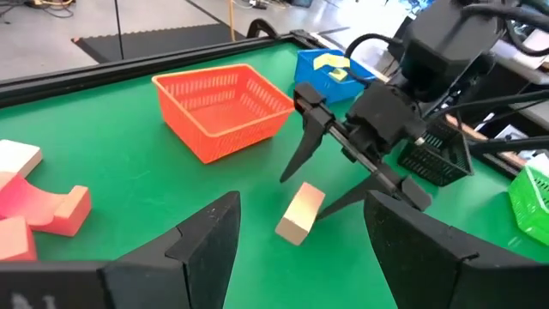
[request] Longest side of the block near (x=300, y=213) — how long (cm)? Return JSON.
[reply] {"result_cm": 6.8}
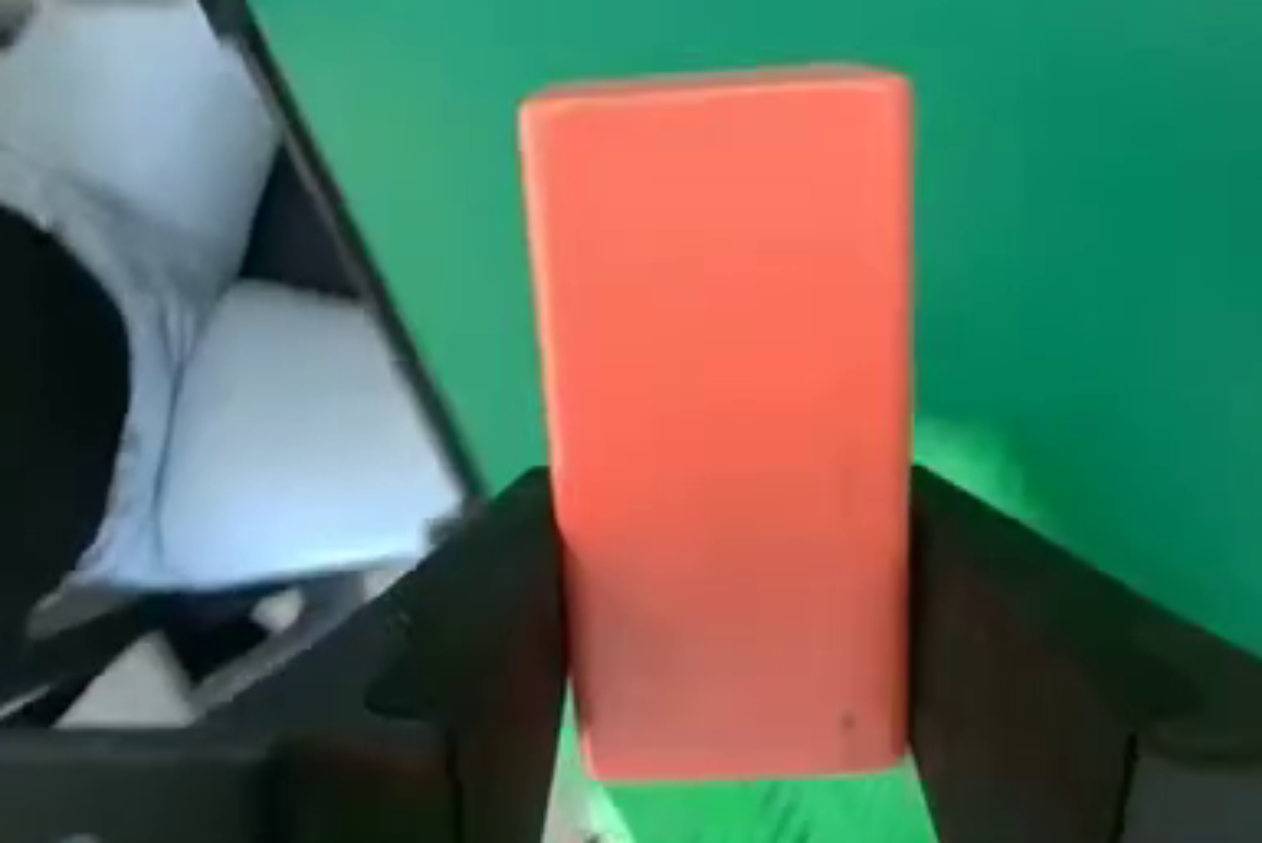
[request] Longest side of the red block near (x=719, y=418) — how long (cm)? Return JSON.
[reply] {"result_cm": 5.9}
